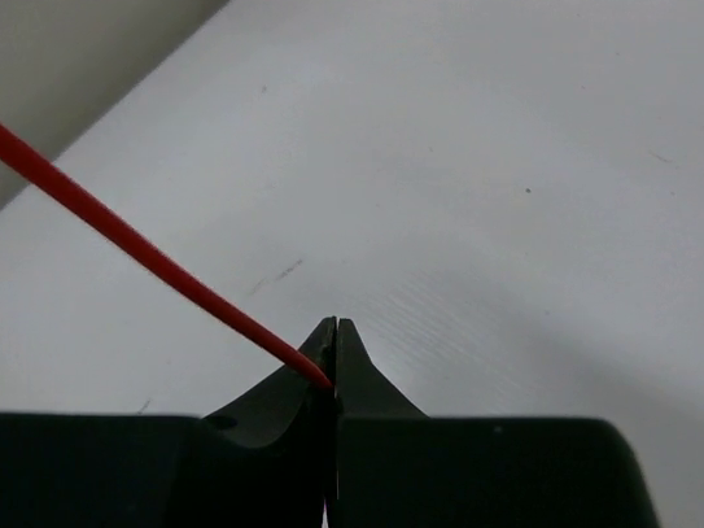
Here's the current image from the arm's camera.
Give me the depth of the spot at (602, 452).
roughly 0.033 m
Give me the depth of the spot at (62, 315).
roughly 0.395 m
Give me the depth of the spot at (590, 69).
roughly 0.353 m
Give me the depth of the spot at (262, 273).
roughly 0.353 m
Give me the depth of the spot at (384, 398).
roughly 0.089 m
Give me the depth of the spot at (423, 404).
roughly 0.273 m
